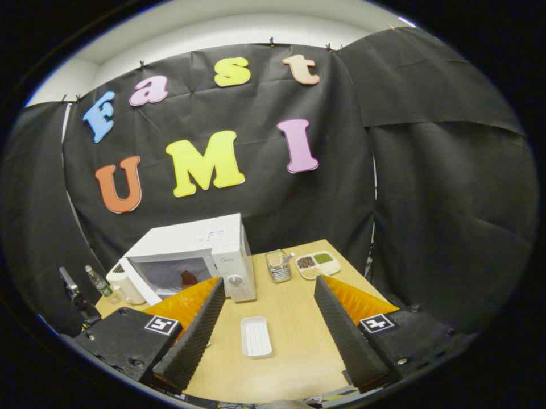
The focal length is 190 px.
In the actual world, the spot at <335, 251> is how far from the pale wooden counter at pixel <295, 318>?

16.0 inches.

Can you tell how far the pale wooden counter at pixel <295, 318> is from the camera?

17.0 inches.

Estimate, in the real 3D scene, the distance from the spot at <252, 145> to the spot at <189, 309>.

33.8 inches.

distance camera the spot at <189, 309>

3.4 inches.

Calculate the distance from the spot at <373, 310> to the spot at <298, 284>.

22.2 inches.

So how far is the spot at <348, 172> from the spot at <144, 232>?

46.4 inches.

